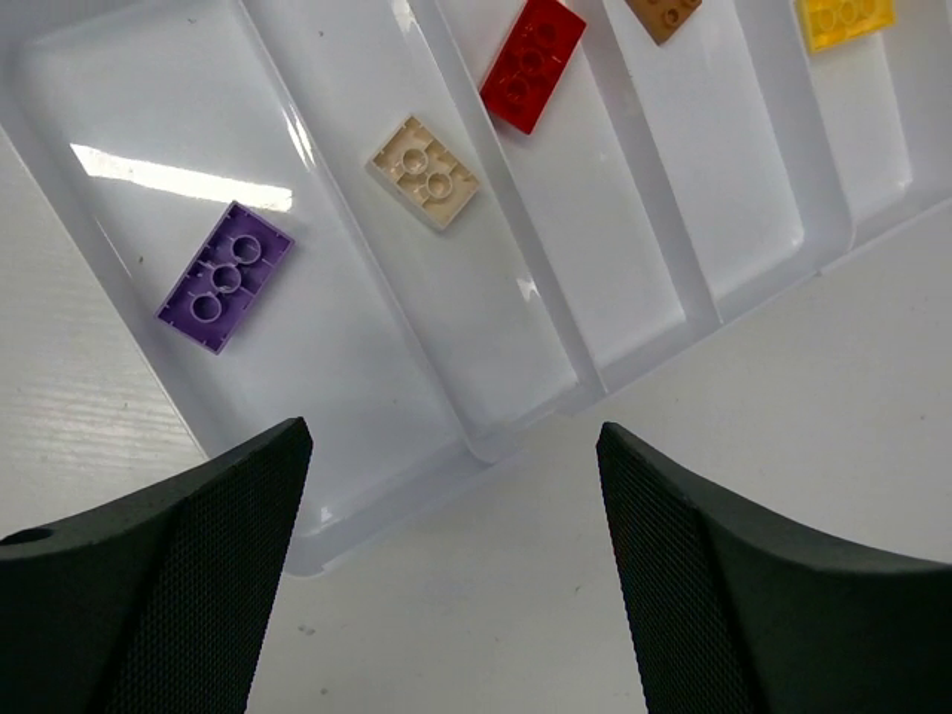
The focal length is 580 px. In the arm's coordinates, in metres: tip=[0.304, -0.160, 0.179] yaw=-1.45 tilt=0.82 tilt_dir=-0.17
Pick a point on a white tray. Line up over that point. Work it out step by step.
White tray: at (372, 386)
Spot straight below the gripper: (373, 362)
Offset right in the picture ≈ -0.001 m
Offset up in the picture ≈ -0.013 m
Picture right, in the arm's axes = (cos(yaw), sin(yaw)) = (cos(-1.45), sin(-1.45)) = (0.121, -0.993)
Picture up, in the arm's axes = (-sin(yaw), cos(yaw)) = (0.993, 0.121)
Move = offset right × picture right + offset up × picture up = -0.001 × (0.121, -0.993) + (-0.013) × (0.993, 0.121) = (-0.013, -0.001) m
New position = tip + move = (0.304, -0.160) + (-0.013, -0.001) = (0.291, -0.161) m
Distance to move = √((-0.013)² + (-0.001)²) = 0.013 m
Already lined up (within 0.02 m)? 0.013 < 0.02, so yes
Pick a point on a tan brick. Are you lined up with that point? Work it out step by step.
Tan brick: at (426, 174)
Spot straight below the gripper: (373, 362)
Offset right in the picture ≈ 0.023 m
Offset up in the picture ≈ 0.093 m
Picture right, in the arm's axes = (cos(yaw), sin(yaw)) = (cos(-1.45), sin(-1.45)) = (0.121, -0.993)
Picture up, in the arm's axes = (-sin(yaw), cos(yaw)) = (0.993, 0.121)
Move = offset right × picture right + offset up × picture up = 0.023 × (0.121, -0.993) + 0.093 × (0.993, 0.121) = (0.095, -0.012) m
New position = tip + move = (0.304, -0.160) + (0.095, -0.012) = (0.399, -0.172) m
Distance to move = √(0.095² + (-0.012)²) = 0.096 m
Lined up (within 0.02 m)? 0.096 ≥ 0.02, so no
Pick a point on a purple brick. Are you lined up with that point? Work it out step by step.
Purple brick: at (225, 277)
Spot straight below the gripper: (373, 362)
Offset right in the picture ≈ -0.070 m
Offset up in the picture ≈ 0.043 m
Picture right, in the arm's axes = (cos(yaw), sin(yaw)) = (cos(-1.45), sin(-1.45)) = (0.121, -0.993)
Picture up, in the arm's axes = (-sin(yaw), cos(yaw)) = (0.993, 0.121)
Move = offset right × picture right + offset up × picture up = -0.070 × (0.121, -0.993) + 0.043 × (0.993, 0.121) = (0.034, 0.075) m
New position = tip + move = (0.304, -0.160) + (0.034, 0.075) = (0.338, -0.085) m
Distance to move = √(0.034² + 0.075²) = 0.082 m
Lined up (within 0.02 m)? 0.082 ≥ 0.02, so no
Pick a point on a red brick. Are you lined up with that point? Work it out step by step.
Red brick: at (534, 63)
Spot straight below the gripper: (373, 362)
Offset right in the picture ≈ 0.078 m
Offset up in the picture ≈ 0.151 m
Picture right, in the arm's axes = (cos(yaw), sin(yaw)) = (cos(-1.45), sin(-1.45)) = (0.121, -0.993)
Picture up, in the arm's axes = (-sin(yaw), cos(yaw)) = (0.993, 0.121)
Move = offset right × picture right + offset up × picture up = 0.078 × (0.121, -0.993) + 0.151 × (0.993, 0.121) = (0.159, -0.059) m
New position = tip + move = (0.304, -0.160) + (0.159, -0.059) = (0.463, -0.219) m
Distance to move = √(0.159² + (-0.059)²) = 0.170 m
Lined up (within 0.02 m)? 0.170 ≥ 0.02, so no
